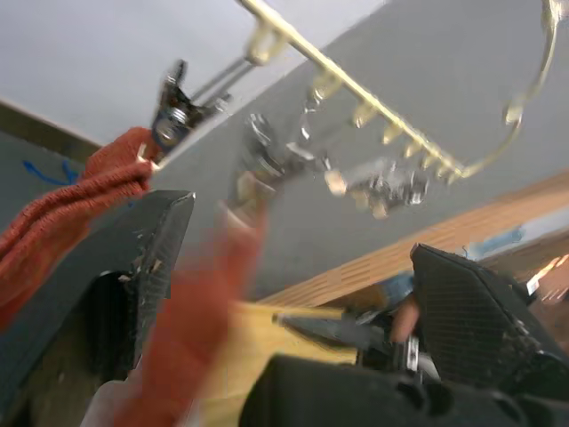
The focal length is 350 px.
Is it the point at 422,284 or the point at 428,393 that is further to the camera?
the point at 422,284

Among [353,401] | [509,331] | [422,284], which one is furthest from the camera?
[422,284]

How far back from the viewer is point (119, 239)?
68mm

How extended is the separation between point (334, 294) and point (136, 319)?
56.9 cm

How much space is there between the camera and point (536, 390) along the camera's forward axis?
0.063 m

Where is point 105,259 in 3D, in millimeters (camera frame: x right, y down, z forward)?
(-32, 8, 64)

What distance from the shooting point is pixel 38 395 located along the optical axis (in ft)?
0.174

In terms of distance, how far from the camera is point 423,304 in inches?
3.95

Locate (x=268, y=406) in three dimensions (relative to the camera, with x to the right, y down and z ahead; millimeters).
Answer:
(-2, 27, 49)

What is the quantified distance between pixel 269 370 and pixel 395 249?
1.720ft

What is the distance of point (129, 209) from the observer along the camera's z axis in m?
0.081

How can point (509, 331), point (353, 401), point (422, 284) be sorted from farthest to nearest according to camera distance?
1. point (422, 284)
2. point (509, 331)
3. point (353, 401)

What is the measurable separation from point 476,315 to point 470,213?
49.6 centimetres

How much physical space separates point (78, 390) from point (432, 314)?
0.083 meters

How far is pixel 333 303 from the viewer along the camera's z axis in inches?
24.72

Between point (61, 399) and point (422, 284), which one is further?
point (422, 284)

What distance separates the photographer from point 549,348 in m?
0.064

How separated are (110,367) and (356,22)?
950 millimetres

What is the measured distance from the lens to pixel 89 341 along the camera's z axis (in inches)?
2.44

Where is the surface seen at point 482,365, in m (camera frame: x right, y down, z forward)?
(0.042, 0.031, 0.073)

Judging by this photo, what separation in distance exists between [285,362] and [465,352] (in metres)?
0.048

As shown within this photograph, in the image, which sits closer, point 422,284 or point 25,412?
point 25,412

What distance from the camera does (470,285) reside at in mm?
82
